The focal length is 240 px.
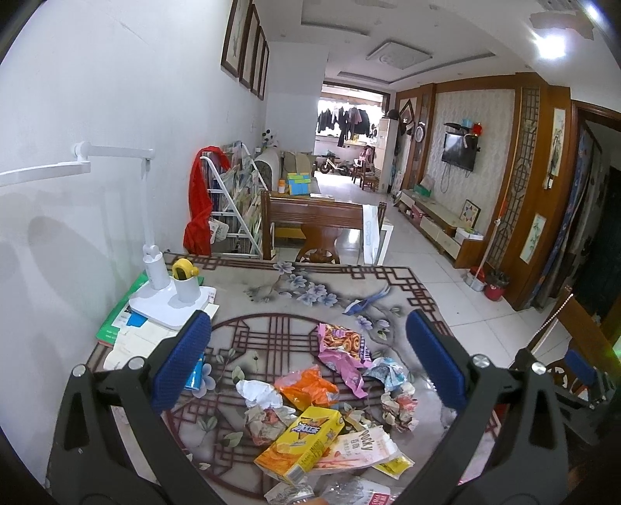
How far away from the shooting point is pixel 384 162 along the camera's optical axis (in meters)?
4.765

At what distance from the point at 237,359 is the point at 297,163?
3.135m

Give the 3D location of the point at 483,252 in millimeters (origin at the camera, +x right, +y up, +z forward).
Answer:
(1993, -95, 2206)

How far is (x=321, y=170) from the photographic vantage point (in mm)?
5825

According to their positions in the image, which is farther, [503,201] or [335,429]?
[503,201]

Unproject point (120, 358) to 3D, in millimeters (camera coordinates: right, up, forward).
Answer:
(-357, -217, 308)

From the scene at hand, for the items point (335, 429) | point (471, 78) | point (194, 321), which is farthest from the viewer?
point (471, 78)

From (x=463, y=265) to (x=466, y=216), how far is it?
2.367 feet

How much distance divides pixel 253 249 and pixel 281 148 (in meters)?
2.806

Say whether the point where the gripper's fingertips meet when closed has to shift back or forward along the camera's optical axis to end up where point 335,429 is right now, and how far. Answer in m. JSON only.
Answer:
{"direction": "forward", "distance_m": 0.127}

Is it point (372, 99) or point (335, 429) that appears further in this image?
point (372, 99)

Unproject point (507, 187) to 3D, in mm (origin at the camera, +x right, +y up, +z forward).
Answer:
(2098, 591, 1815)

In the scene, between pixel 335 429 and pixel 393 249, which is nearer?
pixel 335 429

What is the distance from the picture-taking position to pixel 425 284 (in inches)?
80.82

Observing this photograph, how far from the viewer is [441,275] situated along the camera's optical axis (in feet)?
7.280

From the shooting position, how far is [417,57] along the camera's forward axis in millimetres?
2238

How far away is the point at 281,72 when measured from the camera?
9.032ft

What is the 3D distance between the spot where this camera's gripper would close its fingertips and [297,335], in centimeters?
41.7

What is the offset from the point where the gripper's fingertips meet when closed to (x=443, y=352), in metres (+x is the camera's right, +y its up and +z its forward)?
(0.053, -0.008, -0.054)

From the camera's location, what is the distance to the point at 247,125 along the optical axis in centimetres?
210.4

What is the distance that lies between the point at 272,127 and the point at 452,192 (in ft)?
9.428

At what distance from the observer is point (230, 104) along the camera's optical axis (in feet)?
4.592

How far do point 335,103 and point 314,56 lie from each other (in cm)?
271.3

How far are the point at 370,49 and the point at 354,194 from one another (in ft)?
8.944

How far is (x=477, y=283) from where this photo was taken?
6.450ft

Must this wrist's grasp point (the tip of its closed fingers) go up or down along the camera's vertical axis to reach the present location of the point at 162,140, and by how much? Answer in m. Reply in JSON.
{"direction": "up", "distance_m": 0.392}

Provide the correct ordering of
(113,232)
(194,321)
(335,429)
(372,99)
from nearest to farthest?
(194,321) < (335,429) < (113,232) < (372,99)
